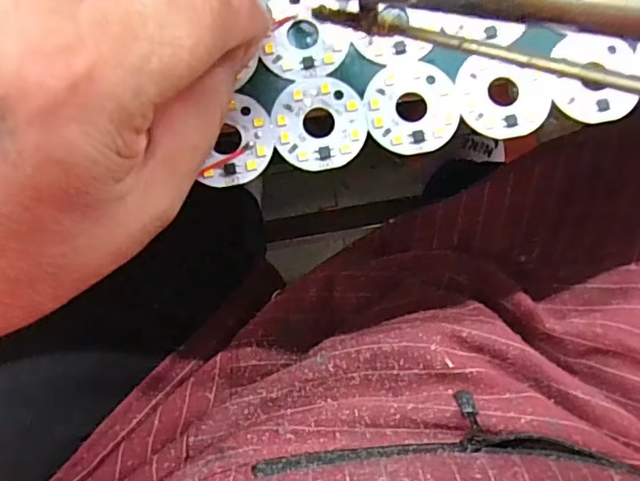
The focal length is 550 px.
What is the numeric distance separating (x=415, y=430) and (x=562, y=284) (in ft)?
0.406

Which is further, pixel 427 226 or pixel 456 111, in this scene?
pixel 427 226

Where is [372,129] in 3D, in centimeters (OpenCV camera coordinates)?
(1.7, -3.6, 17.8)

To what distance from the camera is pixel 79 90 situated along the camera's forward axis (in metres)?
0.107

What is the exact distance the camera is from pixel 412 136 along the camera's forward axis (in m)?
0.177

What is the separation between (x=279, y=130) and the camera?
177 millimetres

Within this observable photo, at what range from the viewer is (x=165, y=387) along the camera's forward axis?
0.911 feet

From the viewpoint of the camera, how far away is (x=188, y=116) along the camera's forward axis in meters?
0.152

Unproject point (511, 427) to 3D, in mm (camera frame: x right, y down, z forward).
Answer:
(82, 80, 235)

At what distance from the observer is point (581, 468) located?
0.665ft

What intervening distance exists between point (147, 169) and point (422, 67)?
0.314 feet

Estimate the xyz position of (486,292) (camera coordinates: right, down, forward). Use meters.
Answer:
(0.089, 0.028, 0.293)

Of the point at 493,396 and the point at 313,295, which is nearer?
the point at 493,396

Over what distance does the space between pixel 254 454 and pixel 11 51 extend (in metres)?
0.171

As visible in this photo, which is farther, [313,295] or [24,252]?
[313,295]

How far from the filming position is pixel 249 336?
29.2 centimetres

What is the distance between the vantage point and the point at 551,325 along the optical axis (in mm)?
276

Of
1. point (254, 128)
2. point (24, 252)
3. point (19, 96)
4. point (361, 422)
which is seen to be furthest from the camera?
point (361, 422)

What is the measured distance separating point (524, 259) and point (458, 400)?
0.370ft

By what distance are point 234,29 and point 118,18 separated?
0.031 meters

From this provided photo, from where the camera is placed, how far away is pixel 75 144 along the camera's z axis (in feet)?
0.362

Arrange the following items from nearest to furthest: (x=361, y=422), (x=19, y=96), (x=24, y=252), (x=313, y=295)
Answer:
1. (x=19, y=96)
2. (x=24, y=252)
3. (x=361, y=422)
4. (x=313, y=295)
